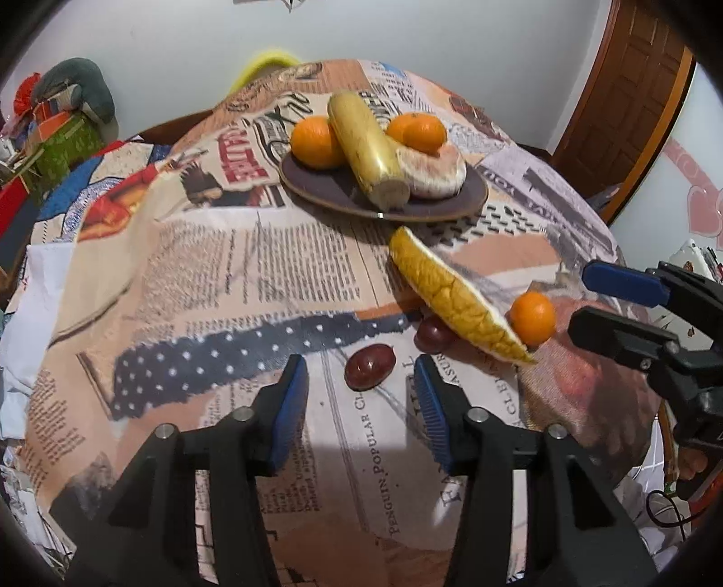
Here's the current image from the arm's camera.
- Give the pixel coordinates of a dark red oval fruit. If something is missing from the image, reply "missing".
- (x=369, y=373)
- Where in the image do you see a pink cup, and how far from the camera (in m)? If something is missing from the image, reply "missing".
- missing
